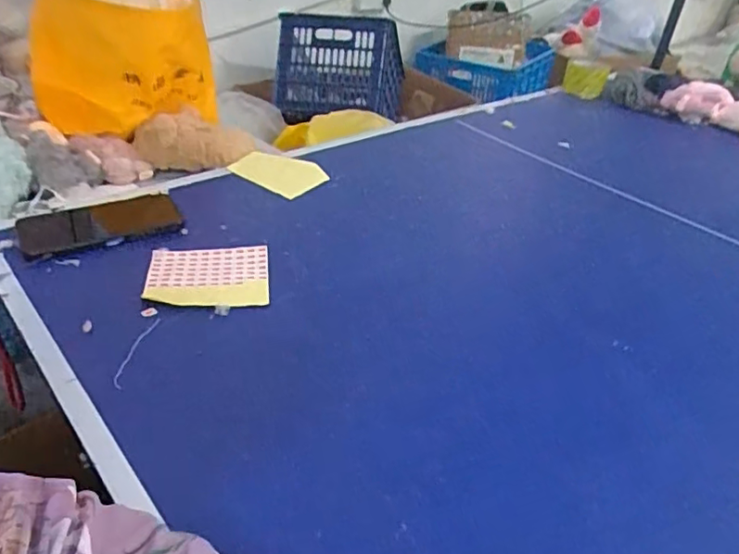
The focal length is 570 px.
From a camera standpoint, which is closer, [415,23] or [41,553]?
[41,553]

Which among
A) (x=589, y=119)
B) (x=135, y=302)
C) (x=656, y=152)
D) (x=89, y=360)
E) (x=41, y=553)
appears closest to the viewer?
(x=41, y=553)

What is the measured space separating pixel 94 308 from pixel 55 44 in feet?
1.382

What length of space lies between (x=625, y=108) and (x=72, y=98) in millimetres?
1027

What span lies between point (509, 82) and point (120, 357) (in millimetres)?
2081

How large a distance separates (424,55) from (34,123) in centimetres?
160.7

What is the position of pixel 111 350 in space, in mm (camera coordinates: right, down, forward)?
(-220, 63, 490)

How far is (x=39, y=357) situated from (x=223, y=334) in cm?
15.0

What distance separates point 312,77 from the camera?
5.608ft

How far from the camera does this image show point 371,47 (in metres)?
1.654

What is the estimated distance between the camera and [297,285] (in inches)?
23.49

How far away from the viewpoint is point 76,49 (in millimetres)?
712

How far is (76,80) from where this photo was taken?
2.546 feet

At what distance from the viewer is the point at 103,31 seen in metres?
0.655

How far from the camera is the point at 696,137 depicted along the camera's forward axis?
1.076 m

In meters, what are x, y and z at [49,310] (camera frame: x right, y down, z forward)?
(-0.292, 0.031, 0.524)

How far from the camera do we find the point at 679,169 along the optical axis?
98.1cm

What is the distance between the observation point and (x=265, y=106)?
1526mm

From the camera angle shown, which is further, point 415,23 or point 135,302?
point 415,23

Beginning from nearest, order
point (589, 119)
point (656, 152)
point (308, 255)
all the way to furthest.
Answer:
point (308, 255) < point (656, 152) < point (589, 119)

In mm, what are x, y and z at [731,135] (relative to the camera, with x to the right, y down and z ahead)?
(679, -266, 1079)

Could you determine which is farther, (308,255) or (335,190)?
(335,190)

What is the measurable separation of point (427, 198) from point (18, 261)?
0.481 metres
